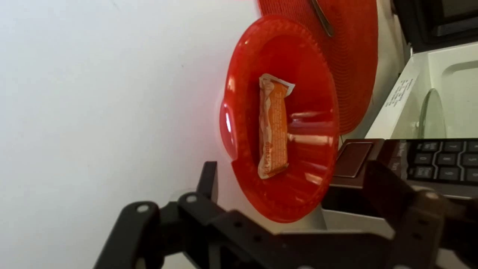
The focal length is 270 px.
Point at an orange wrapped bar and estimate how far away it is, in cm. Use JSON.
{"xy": [276, 126], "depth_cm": 23.5}
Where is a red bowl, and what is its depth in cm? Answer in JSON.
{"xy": [311, 79], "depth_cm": 24.4}
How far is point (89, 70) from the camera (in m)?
0.14
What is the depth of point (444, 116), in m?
0.65
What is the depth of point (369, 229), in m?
0.26
